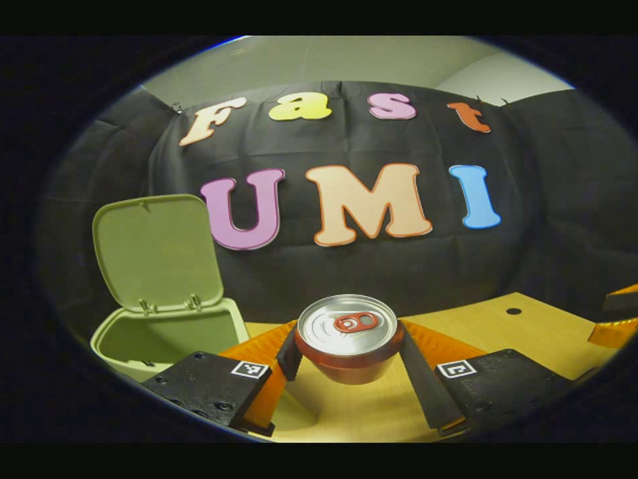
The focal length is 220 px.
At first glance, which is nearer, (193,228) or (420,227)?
(193,228)

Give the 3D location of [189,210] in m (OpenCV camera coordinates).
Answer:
(-0.179, -0.044, 0.243)

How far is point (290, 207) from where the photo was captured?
620 mm

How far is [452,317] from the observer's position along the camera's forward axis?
1.875 ft

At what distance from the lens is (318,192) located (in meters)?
0.61

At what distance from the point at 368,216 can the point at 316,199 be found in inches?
6.54

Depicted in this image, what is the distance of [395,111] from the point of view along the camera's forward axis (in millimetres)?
612

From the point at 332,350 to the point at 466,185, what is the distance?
2.395 feet

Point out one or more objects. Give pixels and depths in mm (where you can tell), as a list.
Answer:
- pop can [348,338]: 111 mm
- counter [526,332]
- garbage bin [174,339]

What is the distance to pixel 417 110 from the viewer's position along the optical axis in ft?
1.94

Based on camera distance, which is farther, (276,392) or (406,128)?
(406,128)

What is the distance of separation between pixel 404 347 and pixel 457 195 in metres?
0.67

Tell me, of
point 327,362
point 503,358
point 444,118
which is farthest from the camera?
point 444,118

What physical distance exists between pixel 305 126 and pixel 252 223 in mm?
413

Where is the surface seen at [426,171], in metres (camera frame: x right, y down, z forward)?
(0.341, -0.253, 0.580)

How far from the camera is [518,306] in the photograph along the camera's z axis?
19.17 inches

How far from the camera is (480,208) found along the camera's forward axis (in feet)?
1.86

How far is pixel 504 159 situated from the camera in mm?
544
